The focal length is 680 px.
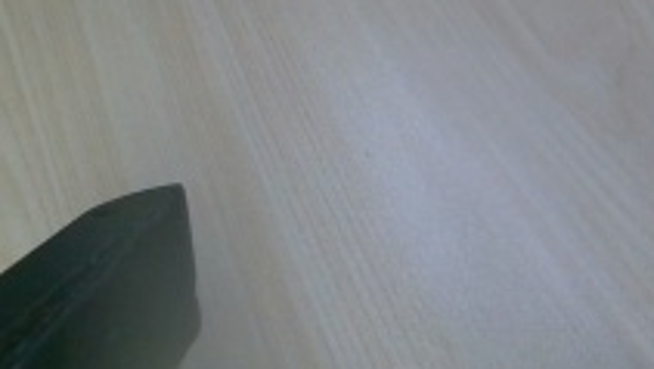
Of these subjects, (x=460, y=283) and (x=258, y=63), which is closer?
(x=460, y=283)

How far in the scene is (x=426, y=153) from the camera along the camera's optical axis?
18.2cm

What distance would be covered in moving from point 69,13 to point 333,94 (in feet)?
0.315

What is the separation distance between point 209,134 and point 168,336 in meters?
0.115

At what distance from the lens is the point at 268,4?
0.220 metres

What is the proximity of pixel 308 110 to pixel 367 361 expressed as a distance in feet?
0.244

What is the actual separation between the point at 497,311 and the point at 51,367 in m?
0.111

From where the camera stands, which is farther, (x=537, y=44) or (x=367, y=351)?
(x=537, y=44)

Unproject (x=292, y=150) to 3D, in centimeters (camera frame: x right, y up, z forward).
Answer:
(-0.8, 0.9, 19.1)

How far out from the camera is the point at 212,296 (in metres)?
0.175

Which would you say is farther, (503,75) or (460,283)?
(503,75)

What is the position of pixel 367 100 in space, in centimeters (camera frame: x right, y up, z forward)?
(1.2, 2.4, 19.4)

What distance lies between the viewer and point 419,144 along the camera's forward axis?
7.22 inches

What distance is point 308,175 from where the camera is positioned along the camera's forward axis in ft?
0.611

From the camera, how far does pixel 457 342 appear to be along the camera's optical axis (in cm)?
15.6

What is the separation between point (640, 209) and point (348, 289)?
2.99 inches

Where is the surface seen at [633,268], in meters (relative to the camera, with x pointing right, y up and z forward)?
(0.074, -0.021, 0.153)

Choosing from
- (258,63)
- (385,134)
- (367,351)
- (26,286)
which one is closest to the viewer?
(26,286)

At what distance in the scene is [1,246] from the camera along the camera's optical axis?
19.6 cm

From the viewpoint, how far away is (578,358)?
147 millimetres

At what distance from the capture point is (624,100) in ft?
0.576

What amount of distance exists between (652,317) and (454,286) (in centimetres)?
4.7

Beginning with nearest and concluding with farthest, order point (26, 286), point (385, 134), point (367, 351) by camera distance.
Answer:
point (26, 286) < point (367, 351) < point (385, 134)
